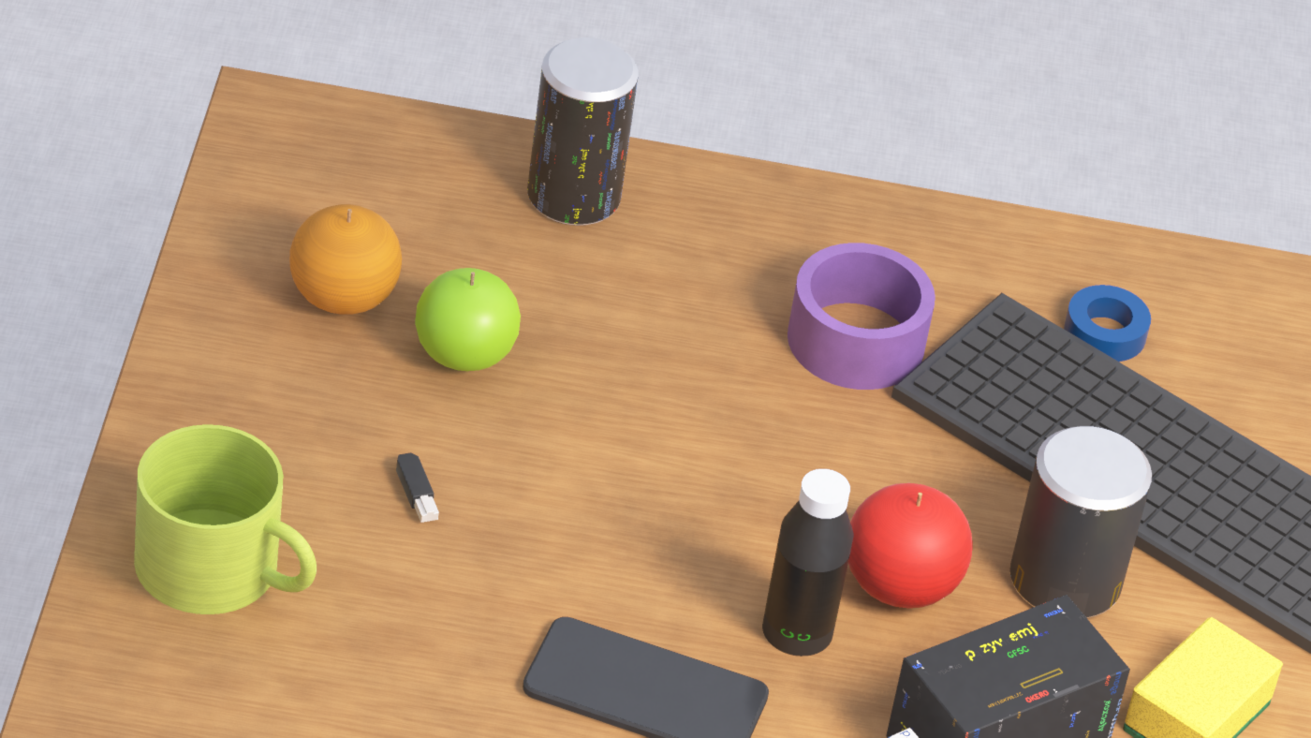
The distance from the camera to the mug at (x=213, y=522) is 9.1 ft.
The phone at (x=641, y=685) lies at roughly 8.9 ft from the camera.
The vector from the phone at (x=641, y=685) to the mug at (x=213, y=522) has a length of 1.0 ft.
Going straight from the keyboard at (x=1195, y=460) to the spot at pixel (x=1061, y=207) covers 4.4 ft.
